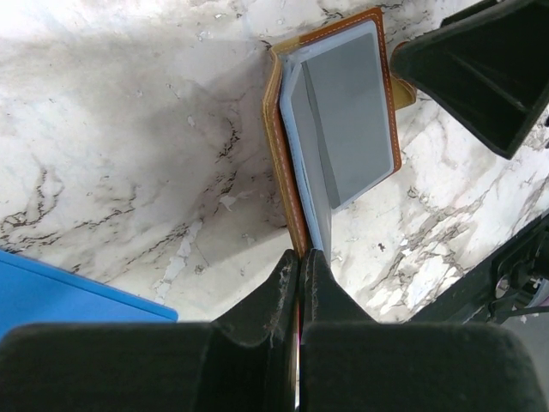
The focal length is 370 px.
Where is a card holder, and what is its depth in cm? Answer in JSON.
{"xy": [293, 55], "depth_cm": 17.2}
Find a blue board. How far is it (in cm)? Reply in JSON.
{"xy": [15, 292], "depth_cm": 14.4}
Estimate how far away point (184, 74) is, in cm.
16.0
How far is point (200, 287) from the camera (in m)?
0.196
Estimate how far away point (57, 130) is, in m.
0.139
